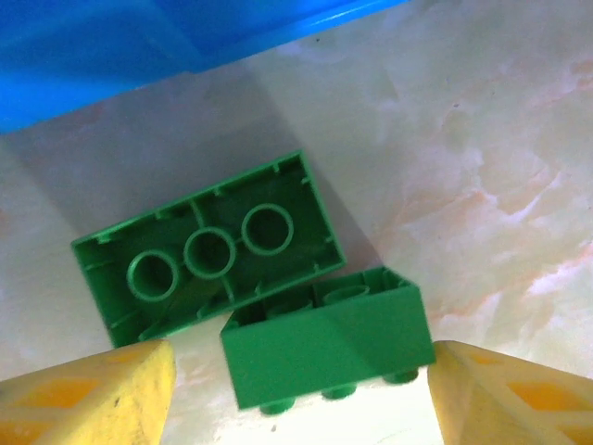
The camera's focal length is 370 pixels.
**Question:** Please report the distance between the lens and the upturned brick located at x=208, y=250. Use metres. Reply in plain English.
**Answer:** I'd estimate 0.105 m.

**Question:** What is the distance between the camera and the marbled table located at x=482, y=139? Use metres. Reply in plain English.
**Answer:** 0.114 m or so.

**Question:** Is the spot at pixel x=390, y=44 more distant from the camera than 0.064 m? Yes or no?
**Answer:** Yes.

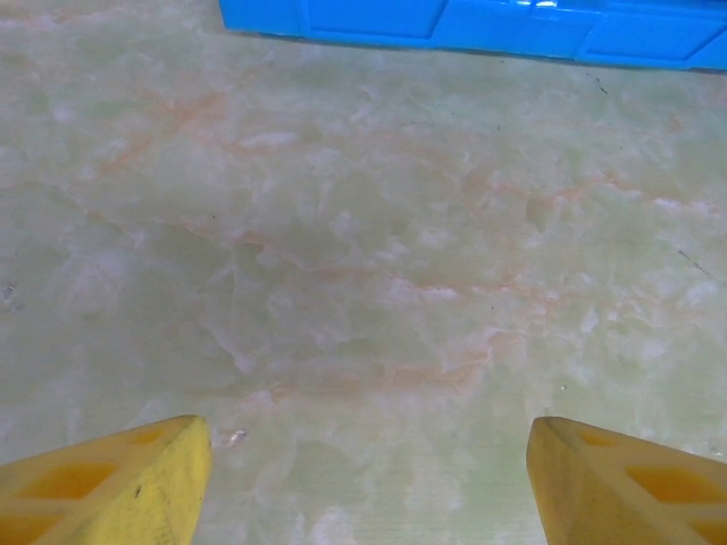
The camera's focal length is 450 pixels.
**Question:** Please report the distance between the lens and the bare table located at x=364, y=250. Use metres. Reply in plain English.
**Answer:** I'd estimate 0.234 m.

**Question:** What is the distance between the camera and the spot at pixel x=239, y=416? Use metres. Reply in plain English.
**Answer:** 0.207 m or so.

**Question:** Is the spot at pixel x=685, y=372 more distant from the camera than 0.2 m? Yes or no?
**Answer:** Yes.

